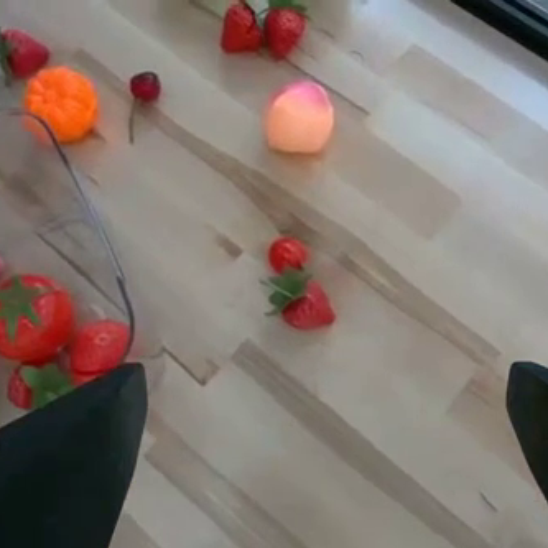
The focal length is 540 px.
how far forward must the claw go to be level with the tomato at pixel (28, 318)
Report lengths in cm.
19.4
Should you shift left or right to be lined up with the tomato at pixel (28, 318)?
left
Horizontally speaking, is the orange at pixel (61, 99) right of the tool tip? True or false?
False.
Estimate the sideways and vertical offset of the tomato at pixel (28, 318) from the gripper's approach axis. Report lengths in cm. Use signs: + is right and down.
(-16.6, 6.8)
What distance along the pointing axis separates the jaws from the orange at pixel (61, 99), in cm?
30.6
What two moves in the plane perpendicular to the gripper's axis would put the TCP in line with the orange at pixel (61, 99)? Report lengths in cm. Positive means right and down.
(-17.4, -5.2)
